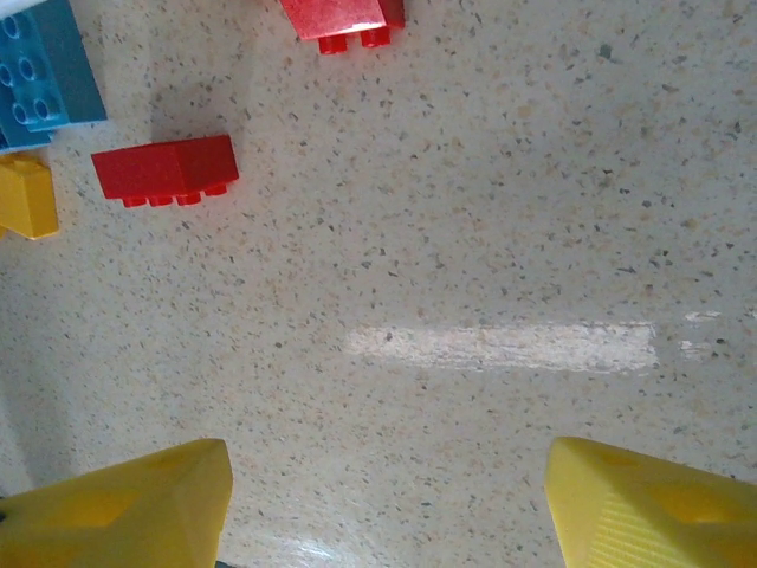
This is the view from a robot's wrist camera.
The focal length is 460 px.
### Determine if the blue brick at (45, 68) is positioned left of the end effector. Return JSON.
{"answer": true}

### Report the distance the blue brick at (45, 68) lies ahead of the fingertips along the gripper's heading. Measure in mm. Return JSON.
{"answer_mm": 149}

### Please give the horizontal and the vertical move that line up the jaws with the red lego at (156, 174). Measure in mm. Return JSON. Count right and up as positive.
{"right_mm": -89, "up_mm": 33}

### How far above or below the gripper's pointing line is the blue brick at (45, 68) in the wrist camera image? Measure in mm. Return JSON. Positive means up.
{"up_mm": 70}

### what's the forward distance to the red lego at (156, 174) from the fingertips along the approach axis
Measure in mm. Return JSON.
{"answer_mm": 112}

